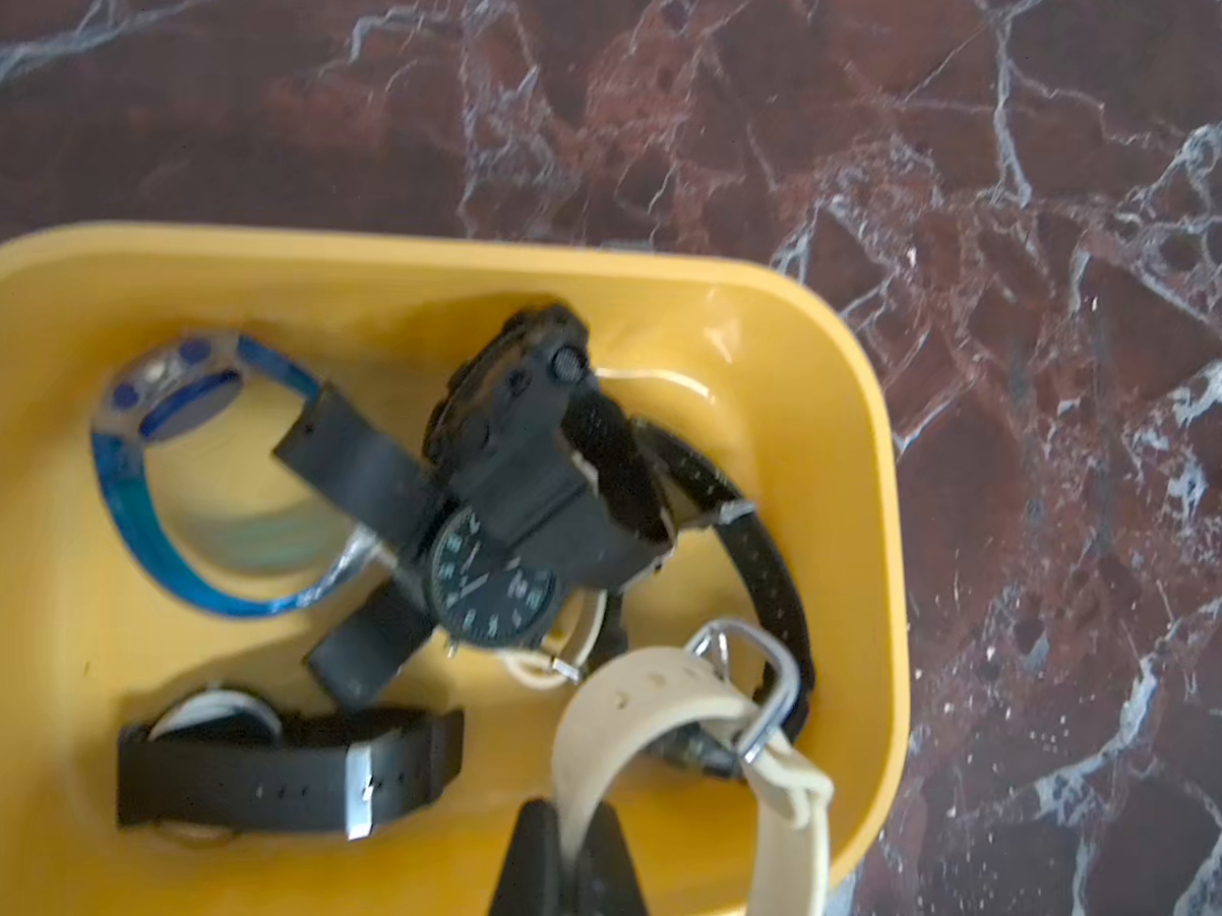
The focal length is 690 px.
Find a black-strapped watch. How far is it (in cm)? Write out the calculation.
Location: (236, 765)
Edge pixels: (117, 755), (459, 771)
Size in pixels = sqrt((459 - 117)^2 + (771 - 755)^2) = 342 px
True size ≈ 9.2 cm
Distance from the camera = focal length * true size / size in pixels = 690 * 9.2 / 342 = 18.6 cm
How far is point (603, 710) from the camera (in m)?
0.09
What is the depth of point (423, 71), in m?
0.24
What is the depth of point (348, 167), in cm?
22.6
